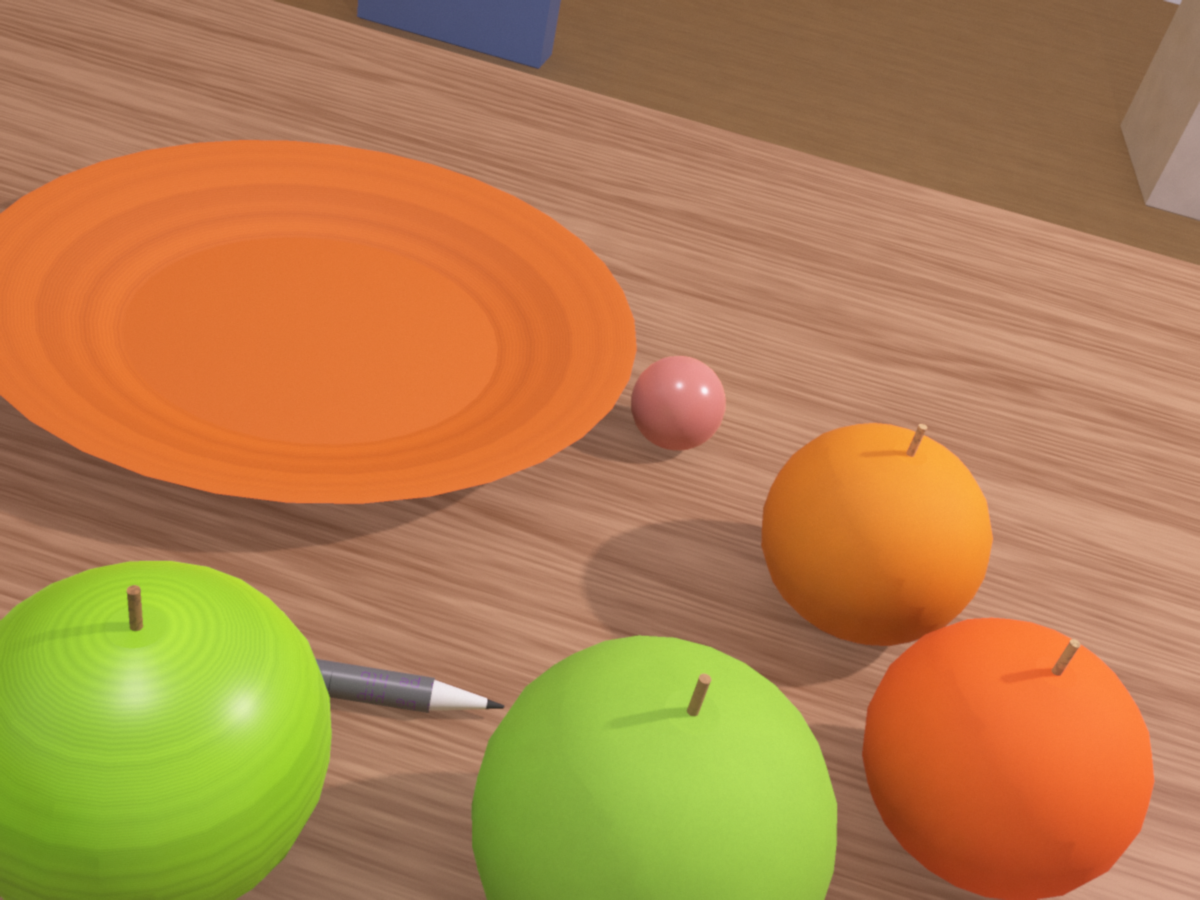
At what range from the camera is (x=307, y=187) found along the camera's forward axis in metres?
0.49

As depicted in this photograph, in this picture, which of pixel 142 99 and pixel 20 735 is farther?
pixel 142 99

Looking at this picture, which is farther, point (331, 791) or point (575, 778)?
point (331, 791)

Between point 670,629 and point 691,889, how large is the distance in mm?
138

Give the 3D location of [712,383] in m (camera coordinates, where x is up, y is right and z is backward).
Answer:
(0.023, 0.039, -0.406)

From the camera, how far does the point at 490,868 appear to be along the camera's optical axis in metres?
0.24

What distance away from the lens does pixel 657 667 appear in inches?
9.63

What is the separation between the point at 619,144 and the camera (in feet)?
2.04

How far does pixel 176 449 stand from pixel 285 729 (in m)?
0.15

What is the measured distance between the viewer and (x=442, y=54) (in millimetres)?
672

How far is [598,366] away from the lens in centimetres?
42.2

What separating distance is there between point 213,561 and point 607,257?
24.7 centimetres

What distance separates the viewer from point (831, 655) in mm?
358

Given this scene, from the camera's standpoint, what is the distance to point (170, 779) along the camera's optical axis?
0.707 ft

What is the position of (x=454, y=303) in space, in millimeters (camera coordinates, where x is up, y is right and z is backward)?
(58, -57, -463)

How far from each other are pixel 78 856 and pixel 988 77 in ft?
10.62

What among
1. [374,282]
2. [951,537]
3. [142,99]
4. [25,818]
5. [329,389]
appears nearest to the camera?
[25,818]
